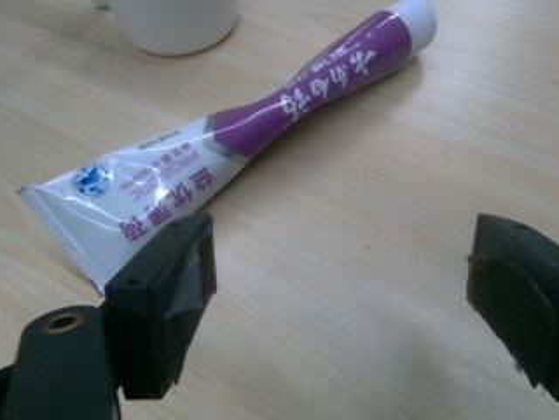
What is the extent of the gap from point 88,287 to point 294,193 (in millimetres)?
90

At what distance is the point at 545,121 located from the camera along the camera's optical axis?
0.173 m

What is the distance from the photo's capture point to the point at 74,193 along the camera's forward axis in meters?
0.139

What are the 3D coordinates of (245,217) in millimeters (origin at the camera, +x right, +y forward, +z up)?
(-14, 161, -3)

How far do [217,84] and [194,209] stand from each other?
0.289 ft

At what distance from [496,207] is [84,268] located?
161 mm

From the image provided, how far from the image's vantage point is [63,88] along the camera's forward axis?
0.719 ft

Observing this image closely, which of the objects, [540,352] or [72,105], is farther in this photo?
[72,105]

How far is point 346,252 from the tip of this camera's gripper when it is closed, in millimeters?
39

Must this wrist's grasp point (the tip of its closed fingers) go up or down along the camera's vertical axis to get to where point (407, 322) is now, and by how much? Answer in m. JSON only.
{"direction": "down", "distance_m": 0.033}

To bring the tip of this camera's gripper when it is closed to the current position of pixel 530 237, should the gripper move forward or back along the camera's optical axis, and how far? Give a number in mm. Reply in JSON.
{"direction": "back", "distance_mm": 34}

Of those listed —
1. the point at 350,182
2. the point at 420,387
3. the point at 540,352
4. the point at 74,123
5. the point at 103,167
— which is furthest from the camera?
the point at 74,123

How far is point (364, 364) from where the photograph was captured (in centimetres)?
12.5

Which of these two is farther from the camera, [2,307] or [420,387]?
[2,307]

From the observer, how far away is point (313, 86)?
0.158 meters

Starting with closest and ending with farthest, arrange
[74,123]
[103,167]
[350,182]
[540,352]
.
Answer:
[540,352], [103,167], [350,182], [74,123]

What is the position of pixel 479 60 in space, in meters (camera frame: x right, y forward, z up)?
(0.110, 0.201, 0.082)

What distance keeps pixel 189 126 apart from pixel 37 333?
4.06 inches

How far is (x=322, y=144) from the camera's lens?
17.9 cm

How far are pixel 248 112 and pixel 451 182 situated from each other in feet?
0.299

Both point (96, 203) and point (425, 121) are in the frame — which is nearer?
point (96, 203)

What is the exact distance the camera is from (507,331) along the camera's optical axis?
79 mm

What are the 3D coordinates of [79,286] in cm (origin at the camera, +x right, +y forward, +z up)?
(-7.7, 15.3, -2.9)

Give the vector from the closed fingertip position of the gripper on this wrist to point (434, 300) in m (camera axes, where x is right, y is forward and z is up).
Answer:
(0.039, 0.022, -0.026)

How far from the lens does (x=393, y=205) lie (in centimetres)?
15.7

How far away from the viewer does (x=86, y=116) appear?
20.5cm

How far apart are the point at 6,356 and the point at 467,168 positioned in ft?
0.637
